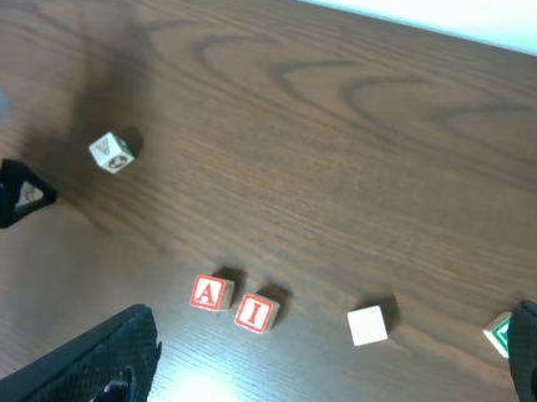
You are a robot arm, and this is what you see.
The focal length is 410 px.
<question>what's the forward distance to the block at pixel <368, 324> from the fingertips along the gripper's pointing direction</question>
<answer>about 0.212 m</answer>
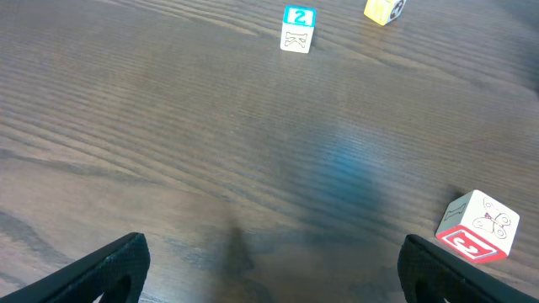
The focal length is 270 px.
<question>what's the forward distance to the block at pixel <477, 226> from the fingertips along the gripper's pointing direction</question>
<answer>about 0.057 m</answer>
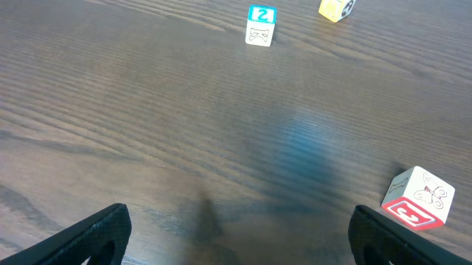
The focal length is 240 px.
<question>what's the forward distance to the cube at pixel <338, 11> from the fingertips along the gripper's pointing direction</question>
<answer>about 0.263 m</answer>
